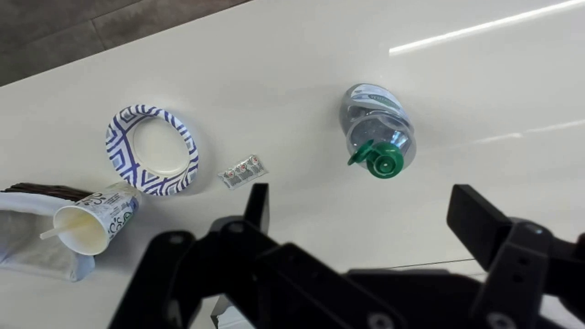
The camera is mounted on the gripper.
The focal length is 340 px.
I need to know: is the spot at (87, 259) nearer the camera than the spot at (268, 15) is?
No
Find the blue-patterned paper bowl and give the pixel. If something is missing from the image, reply 'skip'.
(119, 151)
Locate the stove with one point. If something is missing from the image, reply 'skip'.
skip
